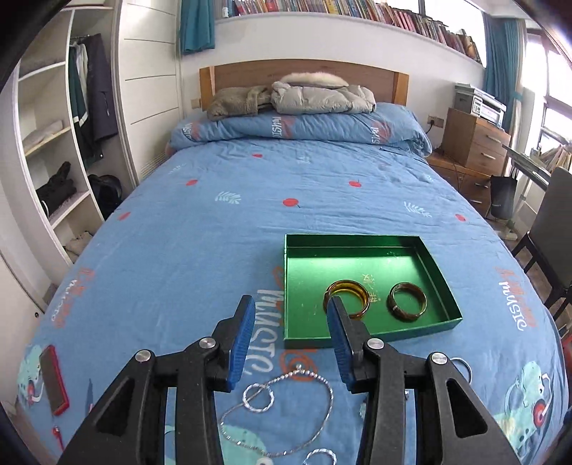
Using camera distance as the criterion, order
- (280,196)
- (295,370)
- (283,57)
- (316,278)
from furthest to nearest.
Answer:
(283,57)
(280,196)
(316,278)
(295,370)

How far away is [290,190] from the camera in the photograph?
25.12 inches

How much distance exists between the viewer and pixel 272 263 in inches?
16.34

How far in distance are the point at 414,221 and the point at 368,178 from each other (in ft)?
0.867

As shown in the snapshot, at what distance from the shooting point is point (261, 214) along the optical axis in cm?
53.9

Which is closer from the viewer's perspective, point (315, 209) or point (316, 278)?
point (316, 278)

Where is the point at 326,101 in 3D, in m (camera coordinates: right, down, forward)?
(0.187, -0.746, 0.973)

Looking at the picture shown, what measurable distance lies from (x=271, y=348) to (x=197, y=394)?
0.256 m

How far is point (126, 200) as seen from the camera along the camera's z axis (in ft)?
2.192

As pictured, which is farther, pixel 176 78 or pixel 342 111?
pixel 176 78

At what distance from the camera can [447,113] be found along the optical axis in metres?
1.274

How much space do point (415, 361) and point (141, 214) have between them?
737 millimetres

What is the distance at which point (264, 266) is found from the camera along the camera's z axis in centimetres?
40.8

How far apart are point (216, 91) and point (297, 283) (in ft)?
5.348

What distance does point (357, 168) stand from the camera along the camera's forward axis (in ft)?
2.633

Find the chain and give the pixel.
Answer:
(286, 404)

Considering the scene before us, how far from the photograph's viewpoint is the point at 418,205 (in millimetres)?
615

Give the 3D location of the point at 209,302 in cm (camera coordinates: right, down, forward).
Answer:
(-13.7, 10.0, 34.5)
